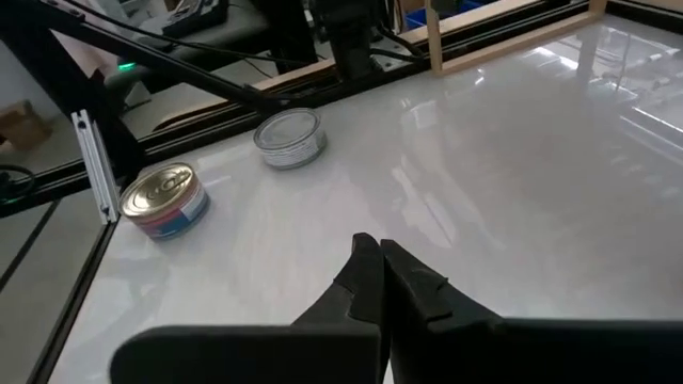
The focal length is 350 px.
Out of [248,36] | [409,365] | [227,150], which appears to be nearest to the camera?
[409,365]

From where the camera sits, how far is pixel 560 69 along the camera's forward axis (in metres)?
0.421

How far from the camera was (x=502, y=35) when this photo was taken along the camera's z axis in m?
0.511

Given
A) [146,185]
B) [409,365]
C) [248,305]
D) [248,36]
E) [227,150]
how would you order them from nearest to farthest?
[409,365] → [248,305] → [146,185] → [227,150] → [248,36]

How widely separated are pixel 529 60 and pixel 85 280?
593 mm

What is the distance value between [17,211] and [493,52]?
71.3 cm

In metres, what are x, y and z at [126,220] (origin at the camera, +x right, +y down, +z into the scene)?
(-0.266, 0.032, 0.410)

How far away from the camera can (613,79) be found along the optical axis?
0.381 metres

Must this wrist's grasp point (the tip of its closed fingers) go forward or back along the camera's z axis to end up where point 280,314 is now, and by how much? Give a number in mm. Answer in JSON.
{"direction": "forward", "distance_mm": 157}

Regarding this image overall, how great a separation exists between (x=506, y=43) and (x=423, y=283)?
52.5 centimetres

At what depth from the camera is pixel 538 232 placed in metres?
0.263

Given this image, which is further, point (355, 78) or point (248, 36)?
point (248, 36)

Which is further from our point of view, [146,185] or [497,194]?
[146,185]

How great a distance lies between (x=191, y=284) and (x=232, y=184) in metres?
0.139

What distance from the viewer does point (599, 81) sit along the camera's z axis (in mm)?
385

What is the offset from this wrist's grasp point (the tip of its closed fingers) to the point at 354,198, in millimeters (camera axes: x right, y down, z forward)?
(-2, -13, 234)

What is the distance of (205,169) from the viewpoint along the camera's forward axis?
0.454m

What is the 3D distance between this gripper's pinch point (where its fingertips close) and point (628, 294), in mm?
201

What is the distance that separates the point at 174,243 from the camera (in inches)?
14.14

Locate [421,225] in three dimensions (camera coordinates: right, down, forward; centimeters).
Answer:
(6.4, 2.8, 29.7)

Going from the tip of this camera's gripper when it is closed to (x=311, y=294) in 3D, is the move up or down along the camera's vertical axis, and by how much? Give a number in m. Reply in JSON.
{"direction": "down", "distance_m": 0.062}

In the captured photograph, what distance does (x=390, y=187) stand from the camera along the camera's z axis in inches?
13.49

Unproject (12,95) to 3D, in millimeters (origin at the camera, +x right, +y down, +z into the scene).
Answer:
(-2614, -767, 2652)

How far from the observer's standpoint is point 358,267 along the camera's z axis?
0.082 metres

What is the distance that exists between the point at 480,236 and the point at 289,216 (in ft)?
0.596

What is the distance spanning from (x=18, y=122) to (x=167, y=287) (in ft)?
10.760
